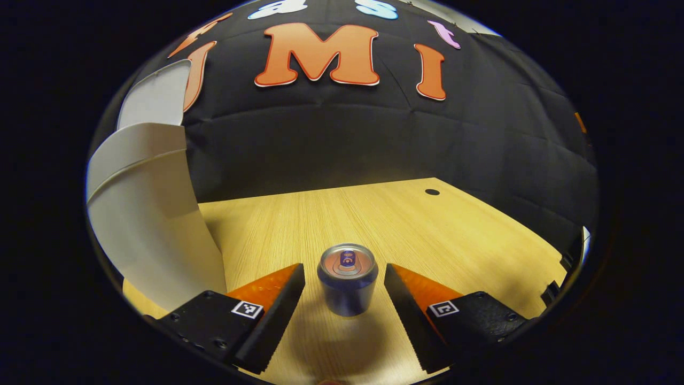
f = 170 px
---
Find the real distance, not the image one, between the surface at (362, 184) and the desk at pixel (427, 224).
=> about 31.7 centimeters
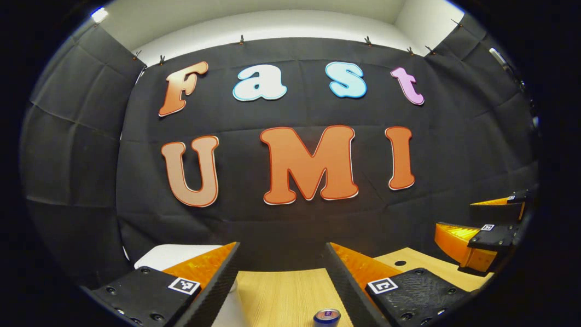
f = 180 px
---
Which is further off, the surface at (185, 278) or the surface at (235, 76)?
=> the surface at (235, 76)
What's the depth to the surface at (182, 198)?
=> about 65.6 centimeters
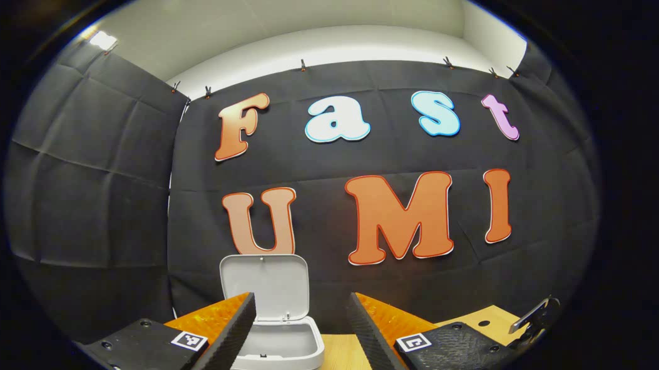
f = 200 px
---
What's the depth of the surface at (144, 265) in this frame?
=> about 49.7 centimeters
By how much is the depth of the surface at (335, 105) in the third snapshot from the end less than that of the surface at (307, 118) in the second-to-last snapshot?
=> 25.1 centimeters
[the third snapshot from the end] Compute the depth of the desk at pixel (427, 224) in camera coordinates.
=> about 39.2 centimeters
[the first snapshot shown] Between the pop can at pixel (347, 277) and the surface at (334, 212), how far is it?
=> about 34.2 centimeters
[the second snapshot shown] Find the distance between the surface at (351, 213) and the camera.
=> about 68.1 centimeters
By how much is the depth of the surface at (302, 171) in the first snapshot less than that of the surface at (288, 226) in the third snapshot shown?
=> 11.8 centimeters
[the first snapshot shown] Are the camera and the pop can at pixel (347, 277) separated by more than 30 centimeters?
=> no
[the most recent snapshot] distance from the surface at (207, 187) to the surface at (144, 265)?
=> about 51.2 centimeters
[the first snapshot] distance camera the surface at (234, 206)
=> about 50.1 centimeters
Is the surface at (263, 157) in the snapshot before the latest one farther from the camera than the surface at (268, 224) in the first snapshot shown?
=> yes
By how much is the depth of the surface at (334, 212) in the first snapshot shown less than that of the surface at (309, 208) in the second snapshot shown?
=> 20.1 centimeters
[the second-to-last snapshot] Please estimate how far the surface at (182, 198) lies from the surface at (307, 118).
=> about 67.3 centimeters
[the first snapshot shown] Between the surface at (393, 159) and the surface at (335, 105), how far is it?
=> about 31.0 centimeters
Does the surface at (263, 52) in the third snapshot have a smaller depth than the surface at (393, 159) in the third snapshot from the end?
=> no
